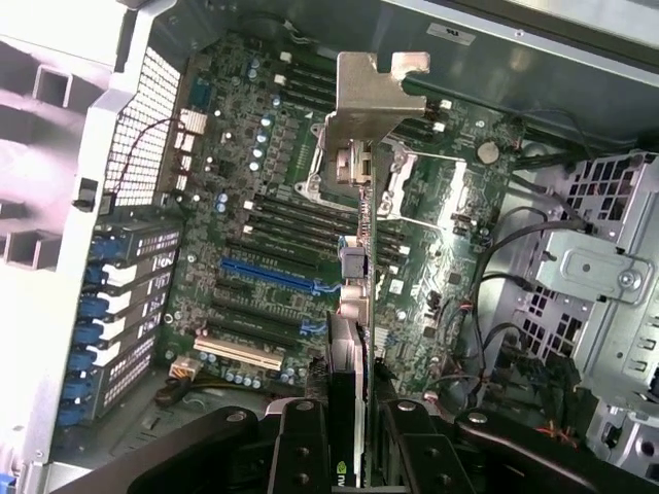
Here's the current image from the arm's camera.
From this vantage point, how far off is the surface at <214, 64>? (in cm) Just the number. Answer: 35.9
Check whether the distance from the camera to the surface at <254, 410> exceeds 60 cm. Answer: No.
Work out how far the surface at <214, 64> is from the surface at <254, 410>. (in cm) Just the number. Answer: 31.8
